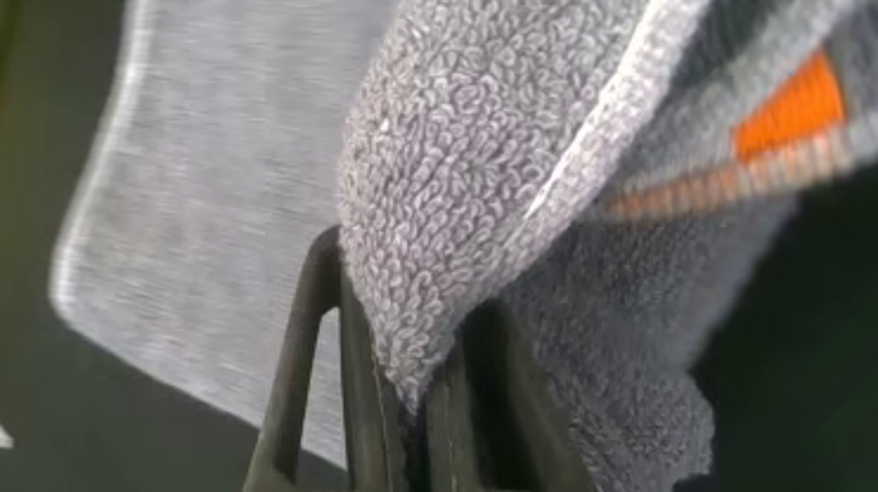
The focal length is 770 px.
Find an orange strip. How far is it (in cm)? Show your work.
Pixel: (801, 112)
Edges: (756, 157), (837, 78)
Apparent size = √((837 − 756)² + (157 − 78)²) = 113 px
True size ≈ 2.1 cm
Depth = focal length × true size / apparent size = 770 × 2.1 / 113 = 14.3 cm
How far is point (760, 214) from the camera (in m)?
0.176
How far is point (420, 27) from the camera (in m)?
0.120
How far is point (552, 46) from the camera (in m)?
0.109
